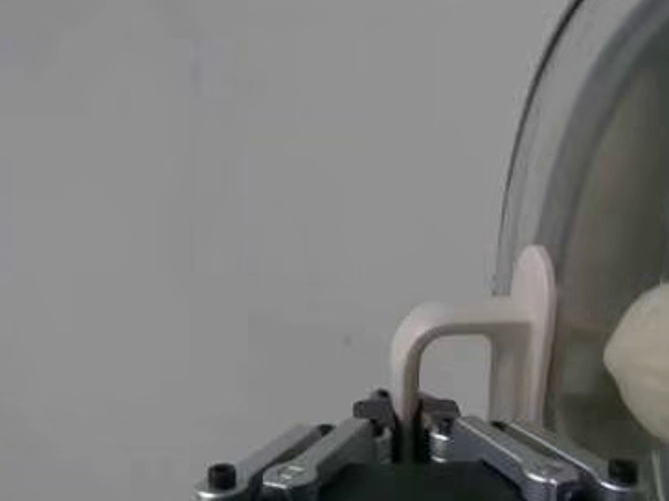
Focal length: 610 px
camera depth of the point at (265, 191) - 0.520 m
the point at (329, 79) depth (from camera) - 0.502 m
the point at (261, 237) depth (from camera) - 0.526 m
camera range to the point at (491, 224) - 0.516 m
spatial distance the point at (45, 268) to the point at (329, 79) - 0.298 m
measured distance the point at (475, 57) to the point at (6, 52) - 0.388 m
